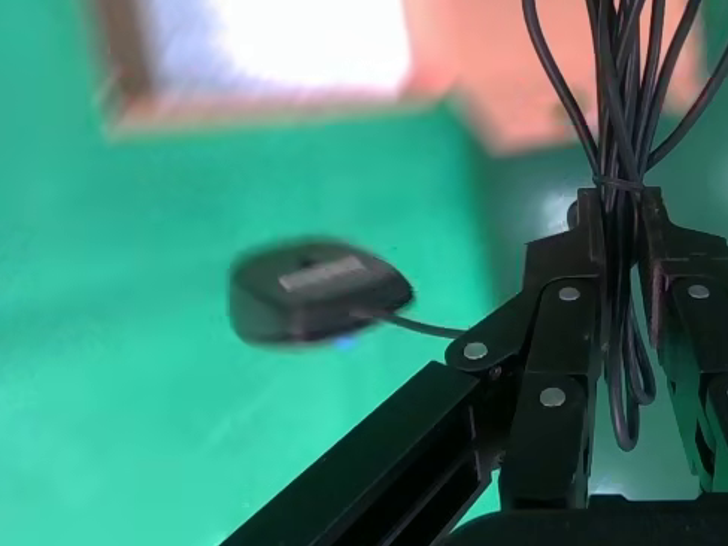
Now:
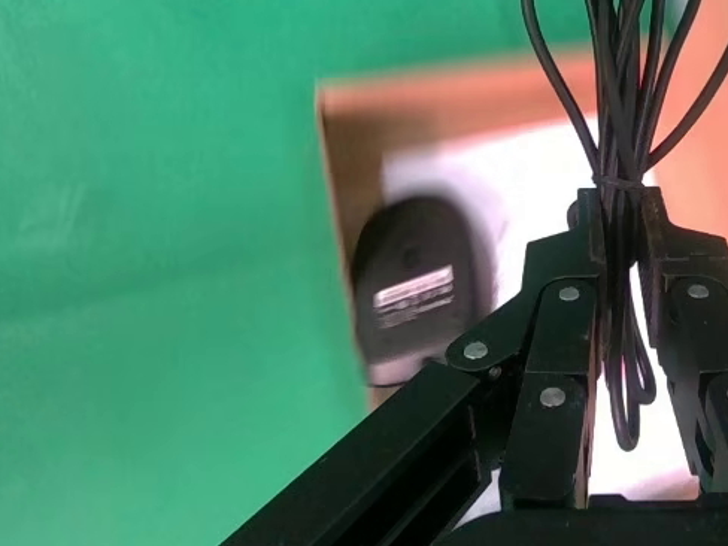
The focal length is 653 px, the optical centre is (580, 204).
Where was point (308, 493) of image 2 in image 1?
on the gripper
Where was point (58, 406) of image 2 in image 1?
out of view
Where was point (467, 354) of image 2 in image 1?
on the gripper
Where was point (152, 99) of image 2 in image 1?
out of view
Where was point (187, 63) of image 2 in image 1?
out of view
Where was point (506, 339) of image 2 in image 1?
on the gripper
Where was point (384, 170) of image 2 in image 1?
out of view
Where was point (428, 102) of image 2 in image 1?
out of view
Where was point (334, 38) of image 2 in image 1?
out of view
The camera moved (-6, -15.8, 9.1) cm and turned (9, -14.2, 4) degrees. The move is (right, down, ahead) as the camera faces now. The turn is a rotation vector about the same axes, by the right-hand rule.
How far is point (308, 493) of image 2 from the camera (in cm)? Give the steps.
In image 1: it moves with the camera, so can't triangulate
Estimated depth ≈ 7.5 cm
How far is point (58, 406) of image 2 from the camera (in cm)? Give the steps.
In image 1: out of view, so can't triangulate
Estimated depth ≈ 27.5 cm
